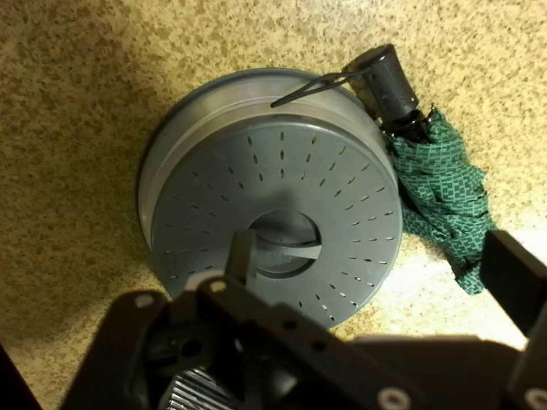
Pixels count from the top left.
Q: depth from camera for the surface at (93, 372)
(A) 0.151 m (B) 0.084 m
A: B
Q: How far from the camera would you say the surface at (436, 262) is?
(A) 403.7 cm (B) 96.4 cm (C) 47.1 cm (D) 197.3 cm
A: C
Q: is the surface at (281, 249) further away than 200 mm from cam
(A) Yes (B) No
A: A
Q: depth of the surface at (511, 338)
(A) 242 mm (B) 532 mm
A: B
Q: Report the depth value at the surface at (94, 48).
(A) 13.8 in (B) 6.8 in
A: A
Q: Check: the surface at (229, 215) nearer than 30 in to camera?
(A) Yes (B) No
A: A
